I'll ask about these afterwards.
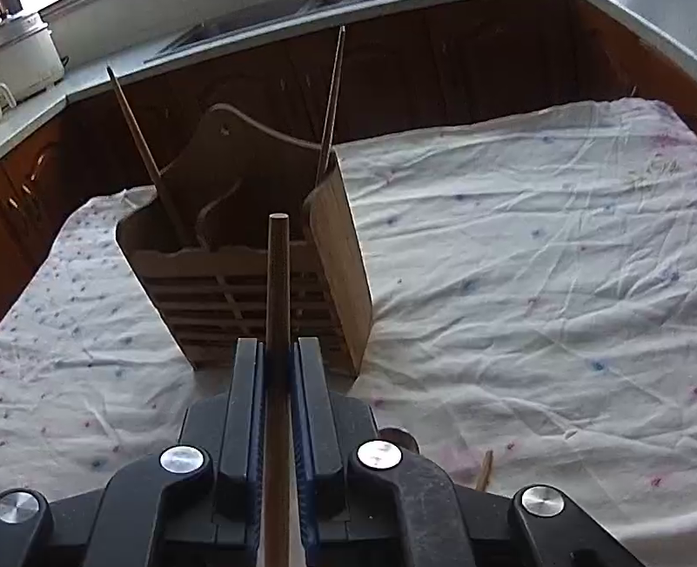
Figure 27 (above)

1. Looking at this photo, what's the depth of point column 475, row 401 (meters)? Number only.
0.338
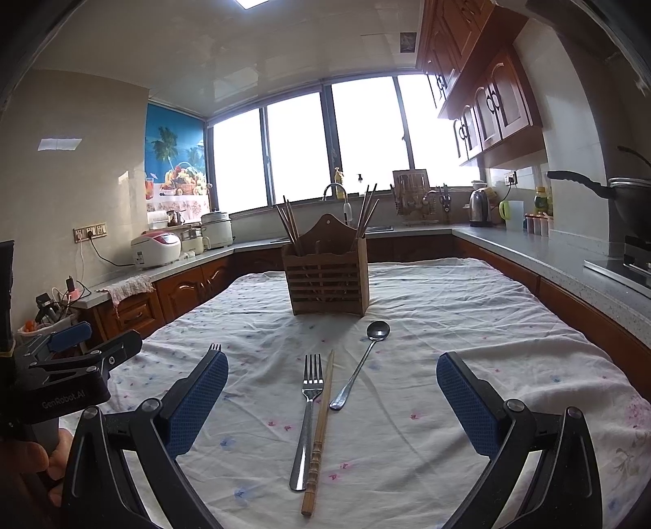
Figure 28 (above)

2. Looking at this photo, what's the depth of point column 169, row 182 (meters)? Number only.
1.768
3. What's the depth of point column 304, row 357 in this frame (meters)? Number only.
0.329
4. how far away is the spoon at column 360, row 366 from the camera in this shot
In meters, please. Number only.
0.294
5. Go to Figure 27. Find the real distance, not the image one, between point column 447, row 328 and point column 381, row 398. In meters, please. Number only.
0.075
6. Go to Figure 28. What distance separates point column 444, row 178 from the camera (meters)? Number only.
1.889
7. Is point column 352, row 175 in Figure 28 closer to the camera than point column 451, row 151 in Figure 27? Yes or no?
no
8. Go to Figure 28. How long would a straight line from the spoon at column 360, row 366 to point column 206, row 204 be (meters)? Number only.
2.550
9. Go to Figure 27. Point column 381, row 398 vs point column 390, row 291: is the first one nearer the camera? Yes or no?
yes
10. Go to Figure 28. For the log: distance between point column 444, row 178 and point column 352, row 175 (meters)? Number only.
0.799
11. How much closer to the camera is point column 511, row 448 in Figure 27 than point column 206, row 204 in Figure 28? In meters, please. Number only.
1.986
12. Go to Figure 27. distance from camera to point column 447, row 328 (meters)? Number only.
0.395
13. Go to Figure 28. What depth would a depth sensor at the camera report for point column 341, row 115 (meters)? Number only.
1.940
